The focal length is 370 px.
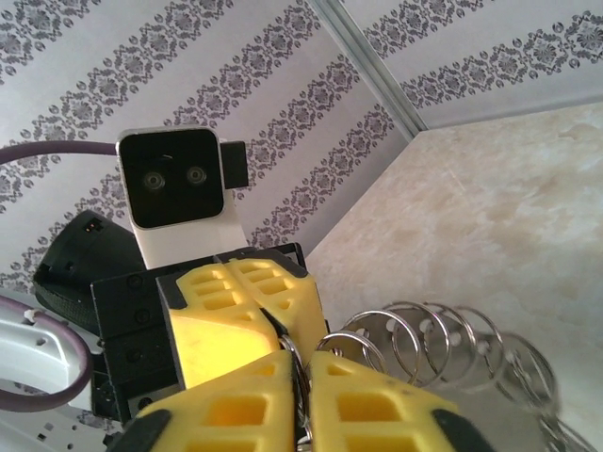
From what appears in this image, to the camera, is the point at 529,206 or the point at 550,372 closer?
the point at 550,372

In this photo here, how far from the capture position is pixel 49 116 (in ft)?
2.019

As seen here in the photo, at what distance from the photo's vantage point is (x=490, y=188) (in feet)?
1.662

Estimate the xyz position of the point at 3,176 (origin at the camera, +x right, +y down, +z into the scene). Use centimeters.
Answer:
(-49.3, -8.8, 60.5)

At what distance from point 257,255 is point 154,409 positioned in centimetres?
10.0

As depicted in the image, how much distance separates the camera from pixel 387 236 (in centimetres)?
60.1

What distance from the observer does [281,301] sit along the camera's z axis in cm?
11.7

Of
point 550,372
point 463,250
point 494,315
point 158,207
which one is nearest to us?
point 158,207

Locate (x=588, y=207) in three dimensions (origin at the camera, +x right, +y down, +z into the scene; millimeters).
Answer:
(293, -23, 375)

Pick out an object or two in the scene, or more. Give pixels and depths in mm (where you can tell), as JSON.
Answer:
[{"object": "keyring", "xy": [443, 344]}, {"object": "worktop", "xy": [509, 188], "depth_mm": 479}]

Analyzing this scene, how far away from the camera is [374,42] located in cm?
75.5

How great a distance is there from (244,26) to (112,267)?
2.090 ft

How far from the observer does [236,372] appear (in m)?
0.078

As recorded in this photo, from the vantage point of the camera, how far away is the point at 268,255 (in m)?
0.160

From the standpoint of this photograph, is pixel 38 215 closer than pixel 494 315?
No

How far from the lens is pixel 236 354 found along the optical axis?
0.340ft

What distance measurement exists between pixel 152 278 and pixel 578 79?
62.1 centimetres

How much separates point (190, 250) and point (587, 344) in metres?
0.308
